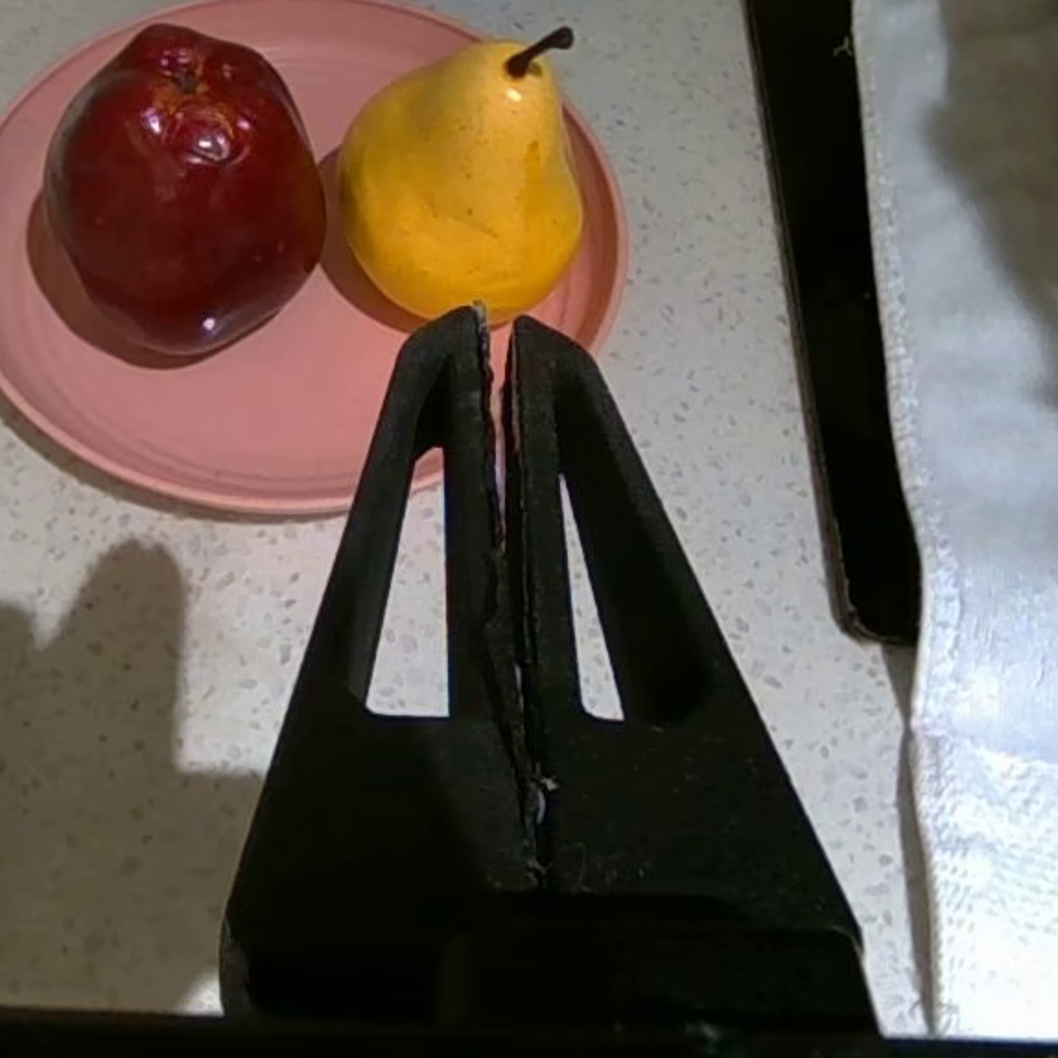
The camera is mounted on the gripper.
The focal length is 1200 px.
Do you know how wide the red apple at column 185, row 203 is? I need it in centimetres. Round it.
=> 7
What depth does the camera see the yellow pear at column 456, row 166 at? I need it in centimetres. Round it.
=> 31
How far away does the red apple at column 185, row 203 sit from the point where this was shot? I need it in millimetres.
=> 289
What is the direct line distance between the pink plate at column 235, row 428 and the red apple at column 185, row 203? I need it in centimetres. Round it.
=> 7
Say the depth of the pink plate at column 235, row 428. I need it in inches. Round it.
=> 13
